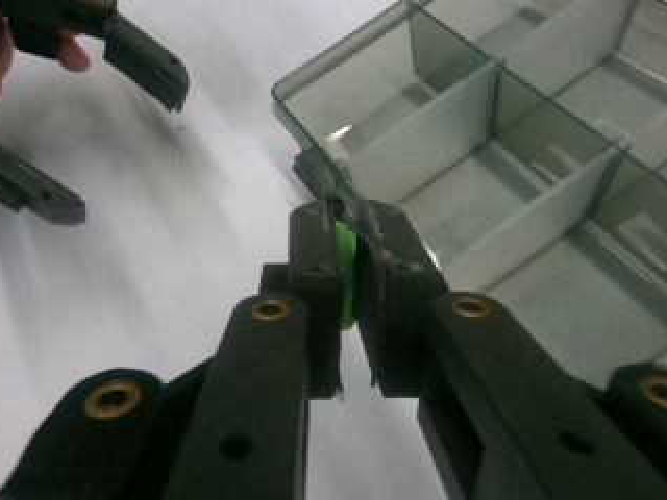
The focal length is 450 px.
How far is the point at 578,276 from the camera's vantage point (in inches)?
6.12

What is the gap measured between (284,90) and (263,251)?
65mm

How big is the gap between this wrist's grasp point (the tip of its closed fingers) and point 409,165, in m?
0.07

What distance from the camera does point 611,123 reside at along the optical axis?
0.576ft

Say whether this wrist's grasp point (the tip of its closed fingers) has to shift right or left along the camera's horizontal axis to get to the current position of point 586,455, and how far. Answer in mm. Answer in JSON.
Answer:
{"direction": "right", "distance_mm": 23}

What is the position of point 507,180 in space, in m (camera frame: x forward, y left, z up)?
(0.176, -0.066, 0.027)

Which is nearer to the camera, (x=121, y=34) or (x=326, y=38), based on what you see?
(x=121, y=34)

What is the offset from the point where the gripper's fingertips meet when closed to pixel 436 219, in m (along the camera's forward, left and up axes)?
(0.063, -0.036, 0.018)

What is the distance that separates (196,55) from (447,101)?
171mm

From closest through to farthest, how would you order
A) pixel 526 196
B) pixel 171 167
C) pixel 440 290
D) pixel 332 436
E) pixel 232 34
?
pixel 440 290 < pixel 332 436 < pixel 526 196 < pixel 171 167 < pixel 232 34

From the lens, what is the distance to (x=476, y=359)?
62 mm

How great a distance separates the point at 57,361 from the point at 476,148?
0.20 m

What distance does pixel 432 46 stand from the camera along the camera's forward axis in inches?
7.03

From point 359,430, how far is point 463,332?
0.312 feet

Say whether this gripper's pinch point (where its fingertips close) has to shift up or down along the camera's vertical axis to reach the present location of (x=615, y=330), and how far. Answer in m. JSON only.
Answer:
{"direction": "down", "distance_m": 0.019}

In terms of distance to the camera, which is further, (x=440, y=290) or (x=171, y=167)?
(x=171, y=167)

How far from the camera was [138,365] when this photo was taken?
0.591 ft

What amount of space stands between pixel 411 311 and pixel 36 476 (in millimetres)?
58

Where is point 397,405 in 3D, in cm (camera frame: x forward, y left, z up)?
(15.0, -2.1, -5.1)

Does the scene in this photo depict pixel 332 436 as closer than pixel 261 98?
Yes

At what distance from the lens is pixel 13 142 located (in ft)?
0.88

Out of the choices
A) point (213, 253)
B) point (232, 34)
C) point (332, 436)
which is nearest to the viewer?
point (332, 436)

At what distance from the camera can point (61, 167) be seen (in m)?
0.25

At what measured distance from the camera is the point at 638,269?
151mm

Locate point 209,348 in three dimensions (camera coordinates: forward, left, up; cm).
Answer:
(17.6, 4.9, -3.9)

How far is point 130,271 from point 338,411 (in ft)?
0.38

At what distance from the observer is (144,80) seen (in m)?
0.19
